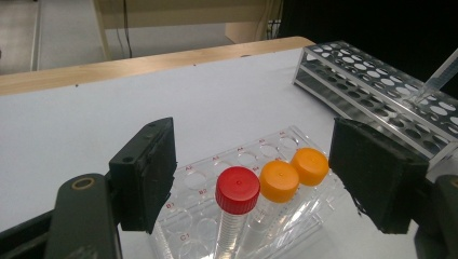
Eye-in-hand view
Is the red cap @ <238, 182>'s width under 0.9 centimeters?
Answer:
nope
